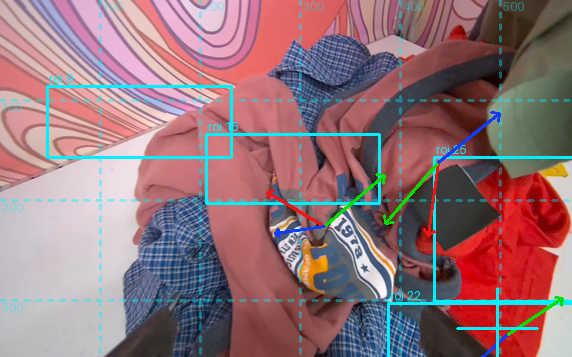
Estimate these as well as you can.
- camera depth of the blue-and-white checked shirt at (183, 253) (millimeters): 193
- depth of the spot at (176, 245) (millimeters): 197
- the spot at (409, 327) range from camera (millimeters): 203
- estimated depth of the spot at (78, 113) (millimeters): 399
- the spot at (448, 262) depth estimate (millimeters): 204
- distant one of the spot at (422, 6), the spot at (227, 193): spot at (422, 6)
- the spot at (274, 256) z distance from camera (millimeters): 194
